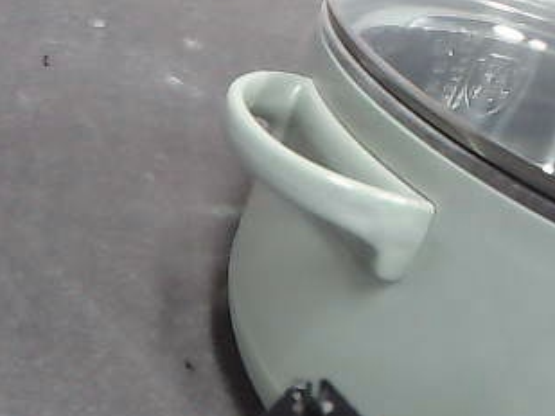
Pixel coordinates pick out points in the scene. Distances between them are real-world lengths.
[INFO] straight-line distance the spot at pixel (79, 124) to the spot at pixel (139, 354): 17cm.
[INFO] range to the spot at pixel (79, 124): 45cm.
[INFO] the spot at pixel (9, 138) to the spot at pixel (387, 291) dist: 25cm.
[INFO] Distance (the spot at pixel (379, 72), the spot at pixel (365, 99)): 1cm.
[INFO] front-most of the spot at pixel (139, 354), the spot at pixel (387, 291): The spot at pixel (387, 291).
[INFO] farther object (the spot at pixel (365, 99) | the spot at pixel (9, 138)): The spot at pixel (9, 138).
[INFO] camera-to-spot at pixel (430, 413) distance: 23cm.
